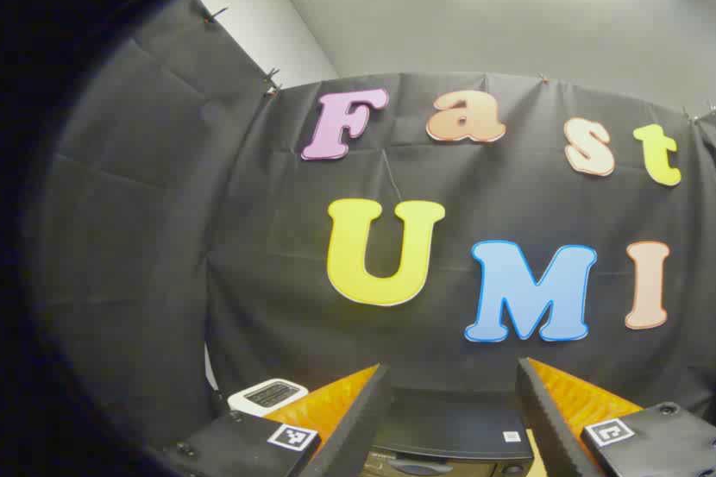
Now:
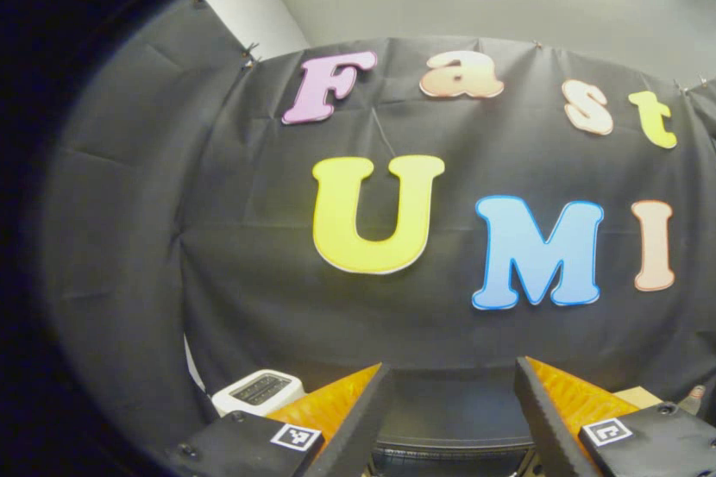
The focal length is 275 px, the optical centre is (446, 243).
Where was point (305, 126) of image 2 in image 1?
[322, 163]
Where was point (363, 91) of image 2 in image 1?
[375, 130]
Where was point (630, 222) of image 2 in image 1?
[624, 263]
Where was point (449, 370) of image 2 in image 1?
[440, 392]
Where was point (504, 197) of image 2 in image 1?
[499, 242]
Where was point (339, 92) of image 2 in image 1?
[353, 131]
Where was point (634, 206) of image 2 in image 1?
[630, 248]
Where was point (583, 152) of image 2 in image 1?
[581, 194]
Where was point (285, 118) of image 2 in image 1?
[304, 154]
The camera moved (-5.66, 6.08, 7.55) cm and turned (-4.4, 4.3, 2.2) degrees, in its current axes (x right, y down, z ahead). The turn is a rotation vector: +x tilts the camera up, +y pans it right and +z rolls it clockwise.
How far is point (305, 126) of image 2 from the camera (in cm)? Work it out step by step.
Match in image 1: (322, 163)
Lens distortion: too large to triangulate
Depth ~ 68.9 cm
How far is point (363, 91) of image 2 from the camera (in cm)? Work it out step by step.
Match in image 1: (375, 130)
Lens distortion: too large to triangulate
Depth ~ 71.0 cm
